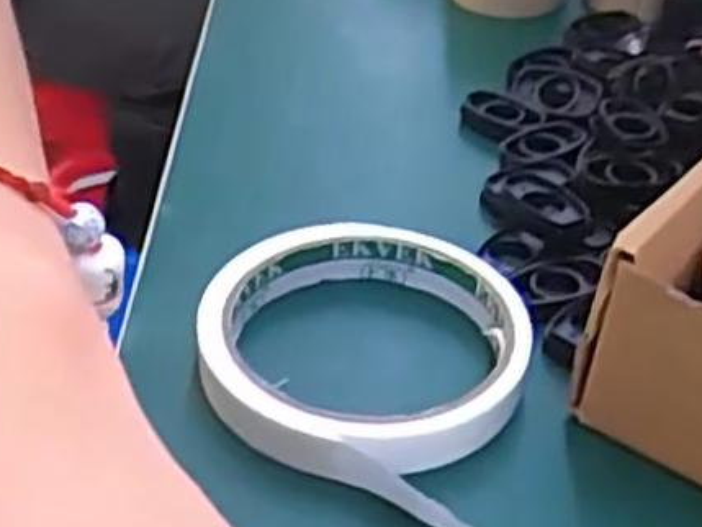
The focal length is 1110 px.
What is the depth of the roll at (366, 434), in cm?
31.5
